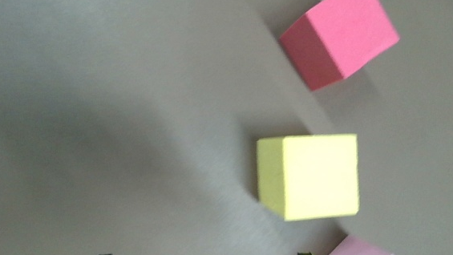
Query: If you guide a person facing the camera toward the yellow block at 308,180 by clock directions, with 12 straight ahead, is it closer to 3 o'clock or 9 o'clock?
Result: 9 o'clock
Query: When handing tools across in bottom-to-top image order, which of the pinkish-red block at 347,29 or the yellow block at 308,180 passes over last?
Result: the pinkish-red block
